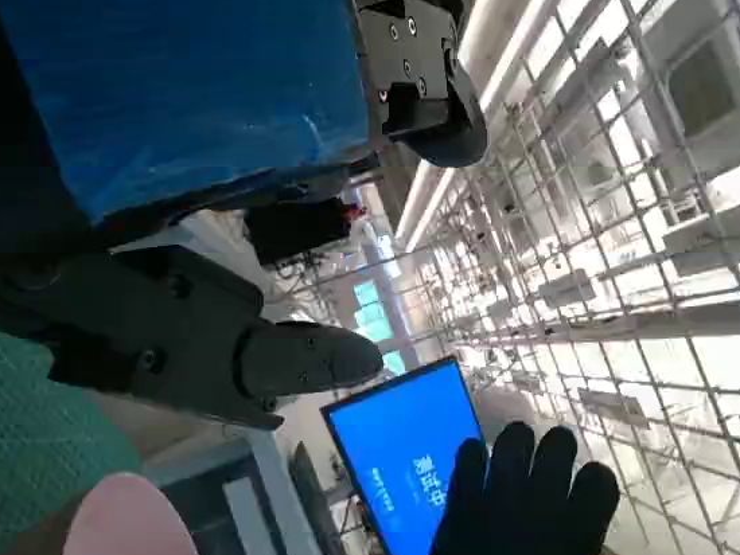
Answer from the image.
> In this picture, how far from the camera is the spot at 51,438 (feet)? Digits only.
1.4
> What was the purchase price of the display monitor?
The price of the monitor cannot be determined from the photo.
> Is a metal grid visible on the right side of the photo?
Yes, it is.
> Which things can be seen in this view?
The view includes black robotic gripper parts, a blue-surfaced object, a lit monitor, a black hand-like shape, a metal grid, a green surface and a pink rounded object.
